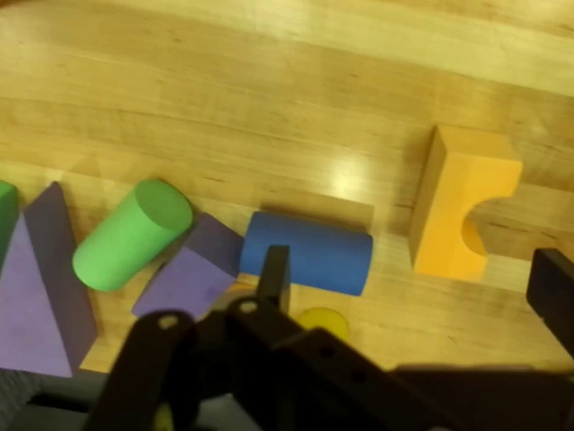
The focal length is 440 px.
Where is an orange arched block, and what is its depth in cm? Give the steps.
Pixel: (447, 210)
Edges: (443, 277), (483, 131)
Apparent size = √((483 − 443)² + (277 − 131)²) = 151 px
True size ≈ 8.2 cm
Depth = focal length × true size / apparent size = 440 × 8.2 / 151 = 23.9 cm
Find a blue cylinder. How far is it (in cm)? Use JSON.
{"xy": [305, 255], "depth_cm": 24.9}
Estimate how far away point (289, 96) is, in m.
0.241
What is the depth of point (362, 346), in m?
0.338
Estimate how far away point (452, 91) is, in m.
0.233
